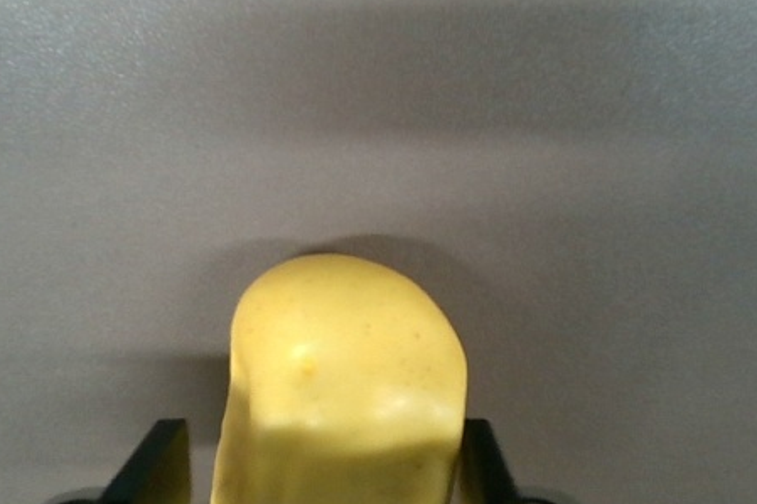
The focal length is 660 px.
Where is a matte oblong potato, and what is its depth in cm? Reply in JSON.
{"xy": [343, 428], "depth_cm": 12.7}
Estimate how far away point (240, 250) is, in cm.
16.1
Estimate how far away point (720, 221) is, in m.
0.160
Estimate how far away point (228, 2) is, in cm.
14.5
